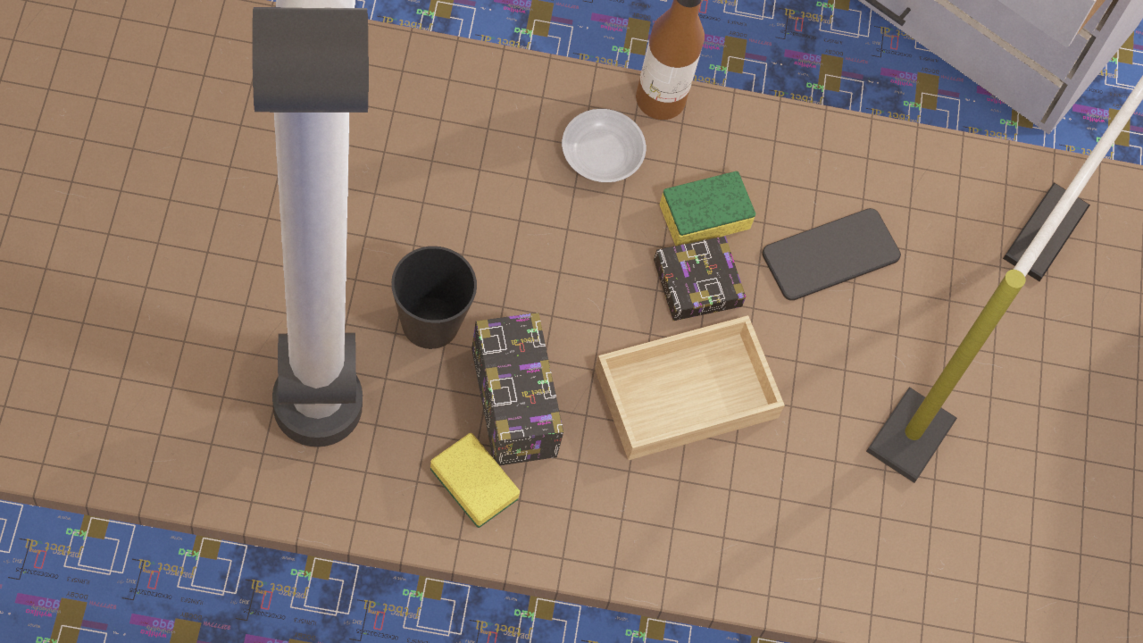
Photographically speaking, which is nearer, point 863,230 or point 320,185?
point 320,185

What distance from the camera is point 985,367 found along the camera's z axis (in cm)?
236.6

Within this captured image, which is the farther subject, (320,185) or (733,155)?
(733,155)

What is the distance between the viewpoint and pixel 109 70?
7.916 ft

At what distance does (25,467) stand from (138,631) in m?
0.88

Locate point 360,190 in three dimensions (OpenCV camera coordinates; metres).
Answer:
(-0.240, -0.149, 2.380)

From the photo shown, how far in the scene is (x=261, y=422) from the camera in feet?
7.38

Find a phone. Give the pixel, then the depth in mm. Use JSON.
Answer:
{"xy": [830, 254], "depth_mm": 2399}

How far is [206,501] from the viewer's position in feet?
7.23

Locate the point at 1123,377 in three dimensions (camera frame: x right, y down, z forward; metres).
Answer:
(0.628, 0.064, 2.379)

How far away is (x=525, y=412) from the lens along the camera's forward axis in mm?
2204

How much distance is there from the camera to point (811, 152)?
8.082ft

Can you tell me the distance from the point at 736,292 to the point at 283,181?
819mm

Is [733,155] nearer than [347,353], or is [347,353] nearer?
[347,353]

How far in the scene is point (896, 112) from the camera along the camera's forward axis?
354.0 cm

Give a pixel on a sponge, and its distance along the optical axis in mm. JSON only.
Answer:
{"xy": [707, 208], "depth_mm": 2376}

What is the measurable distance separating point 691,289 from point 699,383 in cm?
10.7

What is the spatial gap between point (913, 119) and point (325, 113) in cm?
218.7

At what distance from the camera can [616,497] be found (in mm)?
2253
